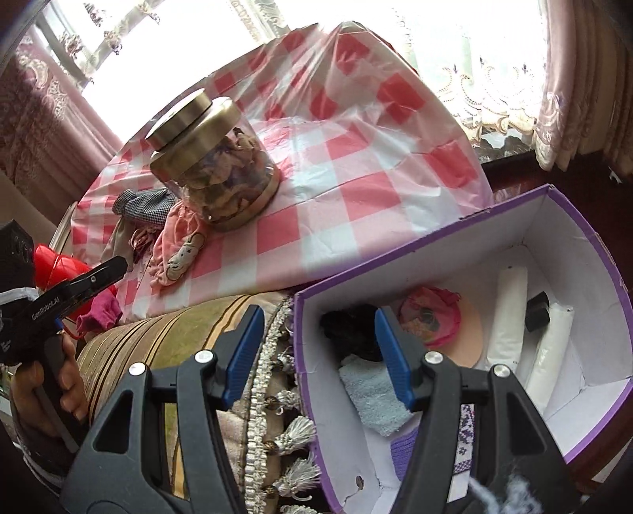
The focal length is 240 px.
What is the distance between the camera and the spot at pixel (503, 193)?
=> 82.3cm
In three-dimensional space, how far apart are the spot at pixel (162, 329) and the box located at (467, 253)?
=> 33.6cm
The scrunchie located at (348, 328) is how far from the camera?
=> 23.4cm
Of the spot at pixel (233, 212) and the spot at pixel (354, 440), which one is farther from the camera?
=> The spot at pixel (233, 212)
